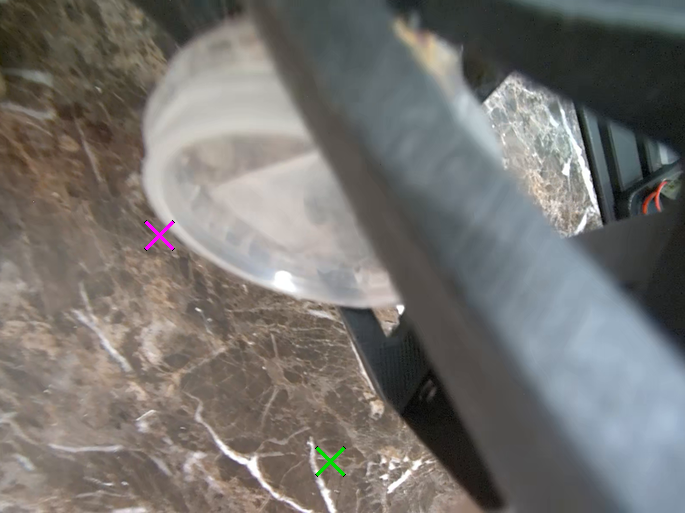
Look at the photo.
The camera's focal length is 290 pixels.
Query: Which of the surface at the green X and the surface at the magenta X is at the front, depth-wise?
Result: Checking the surface at the green X against the surface at the magenta X, the one with less depth is the surface at the magenta X.
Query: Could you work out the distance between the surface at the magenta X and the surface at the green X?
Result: The estimated distance from the surface at the green X to the surface at the magenta X is 20.2cm.
